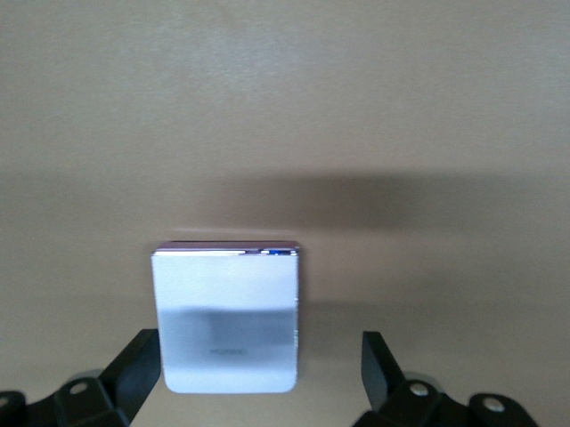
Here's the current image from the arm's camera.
Query: From where this photo was taken, how far away is the phone @ x=227, y=315 in centimetres?
Result: 18
Query: State whether the phone @ x=227, y=315 appears left or right of the gripper.
Result: left
